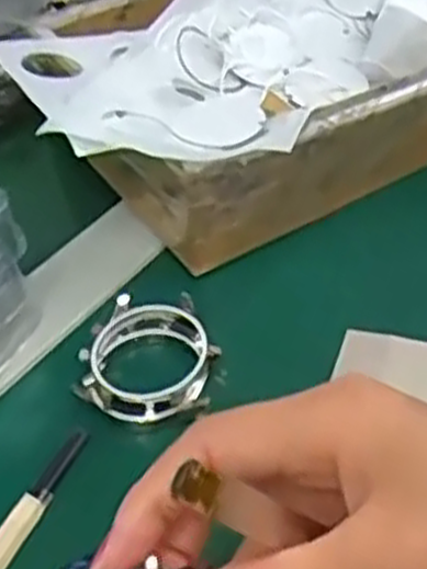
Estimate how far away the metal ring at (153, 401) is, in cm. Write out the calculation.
Endpoints: (78, 354), (221, 354)
Physical size ≈ 5.6 cm
Apparent size = 221 − 78 = 143 px
Focal length ≈ 880 px
Distance = focal length × physical size / apparent size = 880 × 5.6 / 143 = 34.5 cm
